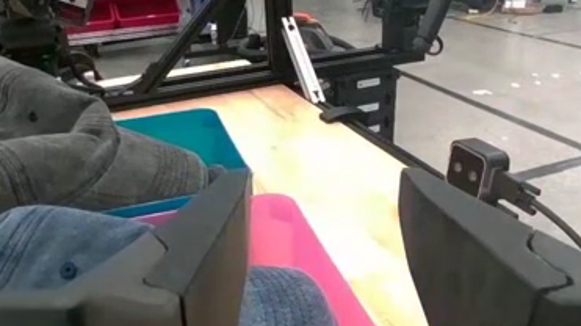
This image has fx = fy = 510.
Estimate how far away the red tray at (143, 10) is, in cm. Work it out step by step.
Actual size ≈ 45.2 cm
Edges: (115, 13), (177, 7)
Size in pixels = √((177 - 115)² + (13 - 7)²) = 62 px
Depth = focal length × actual size / size in pixels = 510 × 45.2 / 62 = 371.8 cm
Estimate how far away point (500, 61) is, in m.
3.82
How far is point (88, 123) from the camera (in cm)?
39.6
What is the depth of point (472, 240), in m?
0.07
